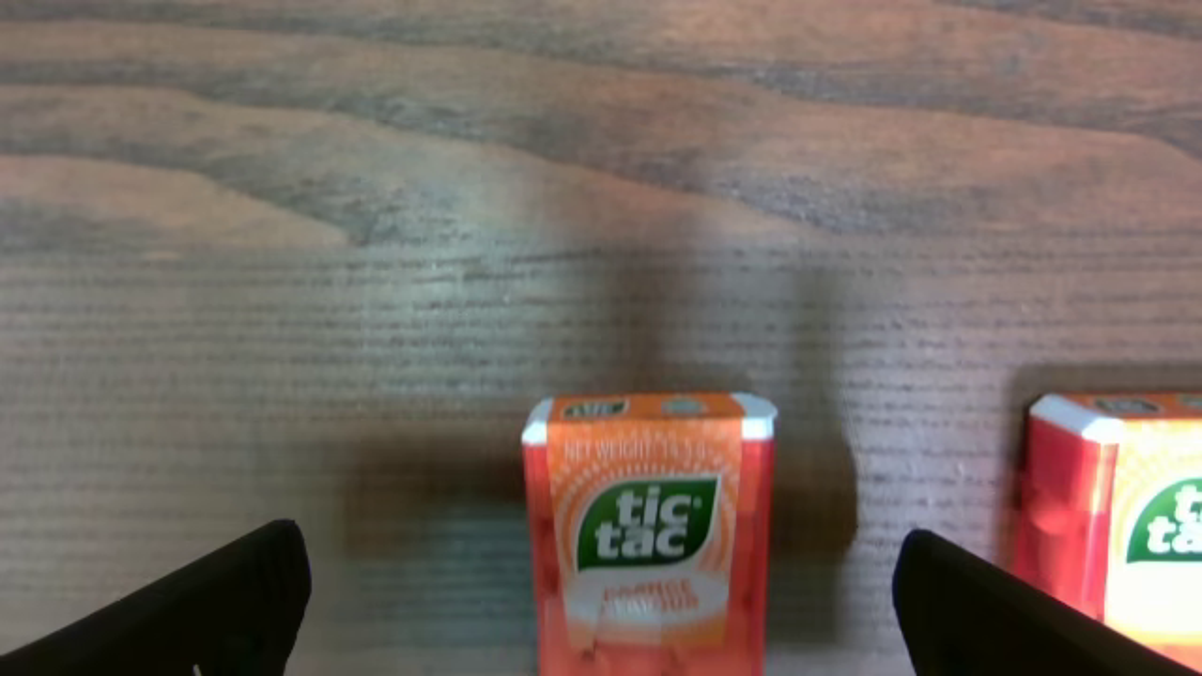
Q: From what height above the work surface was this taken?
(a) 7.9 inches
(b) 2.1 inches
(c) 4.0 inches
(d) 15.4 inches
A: (c) 4.0 inches
